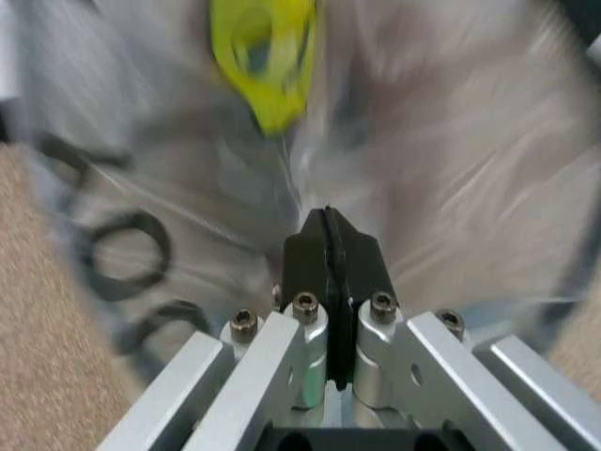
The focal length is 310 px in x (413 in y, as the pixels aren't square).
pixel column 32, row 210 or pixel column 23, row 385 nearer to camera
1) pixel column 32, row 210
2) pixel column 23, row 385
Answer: 2
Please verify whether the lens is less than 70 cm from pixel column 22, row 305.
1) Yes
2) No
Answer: 1
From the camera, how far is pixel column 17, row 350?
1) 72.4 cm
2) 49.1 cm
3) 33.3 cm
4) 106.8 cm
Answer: 3
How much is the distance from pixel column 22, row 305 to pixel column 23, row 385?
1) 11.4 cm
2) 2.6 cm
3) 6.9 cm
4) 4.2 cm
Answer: 3
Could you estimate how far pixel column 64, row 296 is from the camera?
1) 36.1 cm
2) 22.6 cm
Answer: 1
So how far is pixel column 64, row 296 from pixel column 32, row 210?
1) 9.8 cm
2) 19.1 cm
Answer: 1
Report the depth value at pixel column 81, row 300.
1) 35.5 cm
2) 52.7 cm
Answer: 1
